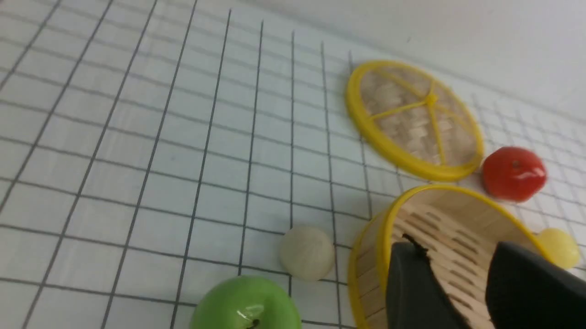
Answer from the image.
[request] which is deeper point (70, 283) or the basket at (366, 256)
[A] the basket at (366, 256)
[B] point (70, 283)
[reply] A
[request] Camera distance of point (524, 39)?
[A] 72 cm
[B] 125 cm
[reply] A
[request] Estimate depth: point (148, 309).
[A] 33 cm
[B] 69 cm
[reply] A
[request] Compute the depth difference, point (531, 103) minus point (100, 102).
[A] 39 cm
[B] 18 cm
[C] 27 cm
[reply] A
